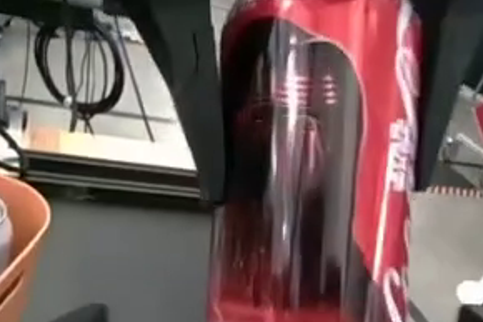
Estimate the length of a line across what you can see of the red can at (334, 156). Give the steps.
Actual span ≈ 5.8 cm
Edge pixels: (223, 152), (413, 160)
Span in the image = sqrt((413 - 223)^2 + (160 - 152)^2) = 190 px
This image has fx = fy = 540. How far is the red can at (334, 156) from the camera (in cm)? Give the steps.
Depth = focal length * actual span / span in the image = 540 * 5.8 / 190 = 16.5 cm
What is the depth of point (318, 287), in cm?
15.4
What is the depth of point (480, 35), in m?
0.173
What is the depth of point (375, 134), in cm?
15.5
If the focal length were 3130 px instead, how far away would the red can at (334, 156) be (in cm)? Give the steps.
Depth = focal length * actual span / span in the image = 3130 * 5.8 / 190 = 95.5 cm
